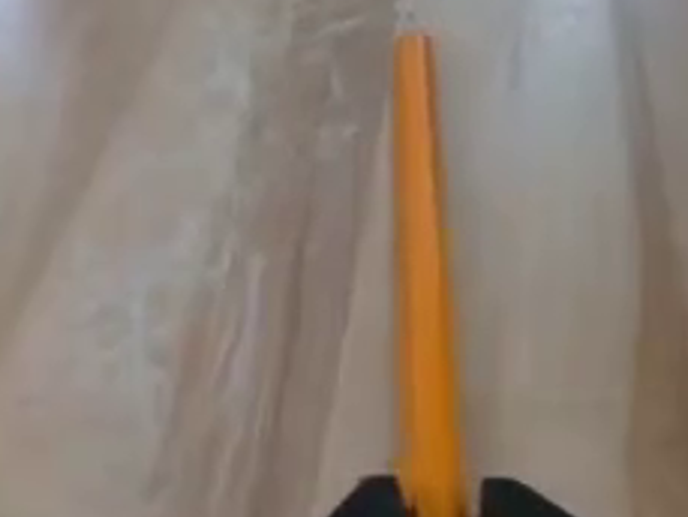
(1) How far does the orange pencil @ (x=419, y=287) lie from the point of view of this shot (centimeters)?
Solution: roughly 13.6 cm
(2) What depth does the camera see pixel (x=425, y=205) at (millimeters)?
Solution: roughly 148 mm
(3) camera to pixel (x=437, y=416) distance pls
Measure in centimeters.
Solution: roughly 11.8 cm
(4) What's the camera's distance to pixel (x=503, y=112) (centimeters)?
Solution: roughly 16.6 cm
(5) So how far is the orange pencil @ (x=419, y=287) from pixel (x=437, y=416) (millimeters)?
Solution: roughly 24 mm
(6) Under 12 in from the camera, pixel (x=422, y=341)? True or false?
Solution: true
